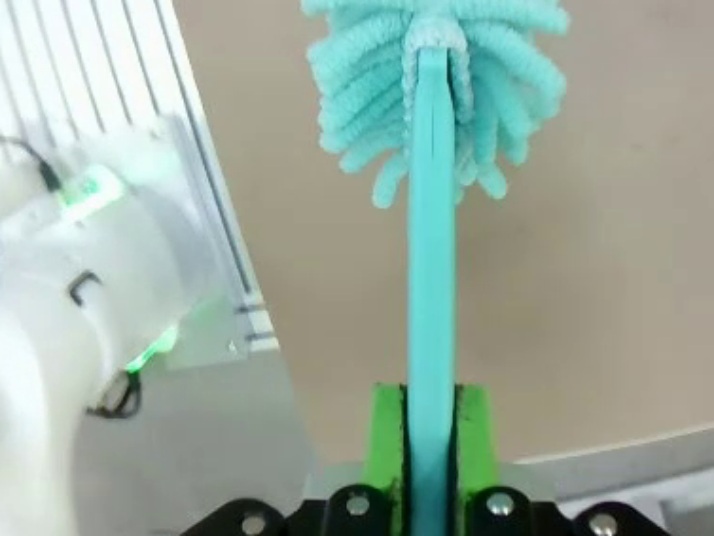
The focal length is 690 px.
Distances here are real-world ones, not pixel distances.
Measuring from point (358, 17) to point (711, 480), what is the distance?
1.612m

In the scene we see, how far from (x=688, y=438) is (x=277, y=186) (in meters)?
1.338

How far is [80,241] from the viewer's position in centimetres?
52.1

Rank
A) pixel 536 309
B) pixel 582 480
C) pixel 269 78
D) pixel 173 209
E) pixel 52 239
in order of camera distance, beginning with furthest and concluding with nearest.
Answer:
1. pixel 582 480
2. pixel 173 209
3. pixel 52 239
4. pixel 536 309
5. pixel 269 78

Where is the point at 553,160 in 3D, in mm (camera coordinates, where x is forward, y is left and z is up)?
(410, -123, 67)

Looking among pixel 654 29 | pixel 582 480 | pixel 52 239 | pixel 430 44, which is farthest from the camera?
pixel 582 480

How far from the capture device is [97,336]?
1.572 feet

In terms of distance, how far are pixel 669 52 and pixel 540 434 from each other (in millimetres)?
294

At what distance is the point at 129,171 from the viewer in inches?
23.59

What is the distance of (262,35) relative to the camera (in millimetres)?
403

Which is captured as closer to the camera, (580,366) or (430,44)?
(430,44)

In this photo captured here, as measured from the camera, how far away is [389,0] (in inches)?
5.62

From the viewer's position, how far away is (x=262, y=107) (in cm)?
42.3

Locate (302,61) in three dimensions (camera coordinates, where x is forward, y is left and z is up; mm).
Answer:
(407, 34, 127)

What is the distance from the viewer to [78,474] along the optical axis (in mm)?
1780

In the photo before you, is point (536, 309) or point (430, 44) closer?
point (430, 44)

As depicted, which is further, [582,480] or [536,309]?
[582,480]

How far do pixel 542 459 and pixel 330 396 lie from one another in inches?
6.87

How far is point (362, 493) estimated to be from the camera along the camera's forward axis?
4.33 inches

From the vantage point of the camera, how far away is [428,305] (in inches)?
5.40

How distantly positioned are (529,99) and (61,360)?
15.04 inches

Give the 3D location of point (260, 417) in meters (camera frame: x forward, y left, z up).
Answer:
(1.582, 0.229, -0.355)

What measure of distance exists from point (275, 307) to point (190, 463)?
1342 mm
